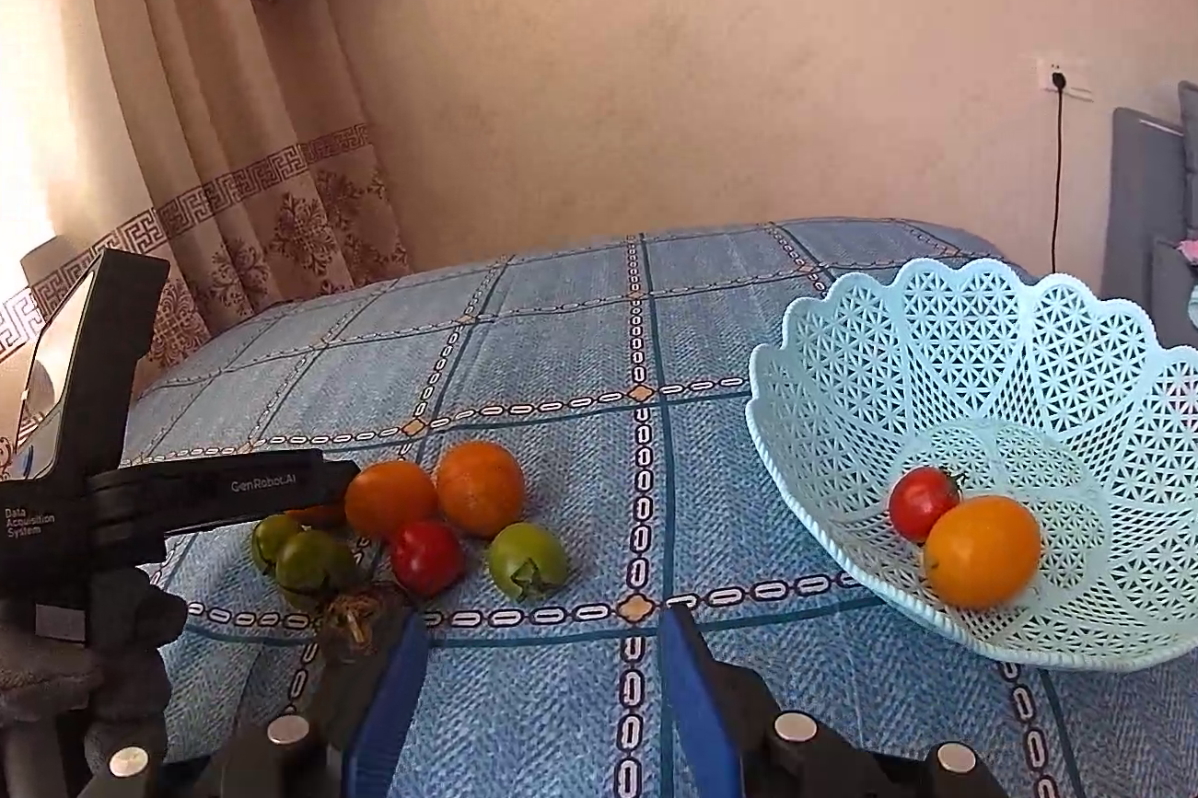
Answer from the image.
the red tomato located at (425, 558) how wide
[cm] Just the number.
3.0

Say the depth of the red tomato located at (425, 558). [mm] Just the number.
215

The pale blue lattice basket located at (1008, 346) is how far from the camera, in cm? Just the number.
20.3

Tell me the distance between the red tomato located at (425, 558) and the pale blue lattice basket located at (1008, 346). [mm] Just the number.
290

